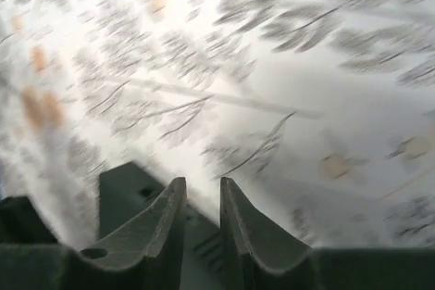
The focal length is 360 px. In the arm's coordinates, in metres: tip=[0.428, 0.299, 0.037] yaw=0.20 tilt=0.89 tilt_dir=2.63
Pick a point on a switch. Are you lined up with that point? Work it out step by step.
Switch: at (120, 192)
Where the gripper would land if it went straight down: (233, 171)
Gap right in the image ≈ -0.059 m
Gap up in the image ≈ -0.023 m
Image right, in the arm's axes = (cos(yaw), sin(yaw)) = (cos(0.20), sin(0.20)) = (0.980, 0.199)
Image up, in the arm's axes = (-sin(yaw), cos(yaw)) = (-0.199, 0.980)
Move = gap right · image right + gap up · image up = -0.059 · (0.980, 0.199) + (-0.023) · (-0.199, 0.980) = (-0.053, -0.034) m
New position = tip + move = (0.428, 0.299) + (-0.053, -0.034) = (0.375, 0.265) m
Distance to move = √((-0.053)² + (-0.034)²) = 0.063 m
Lined up (within 0.02 m)? 0.063 ≥ 0.02, so no
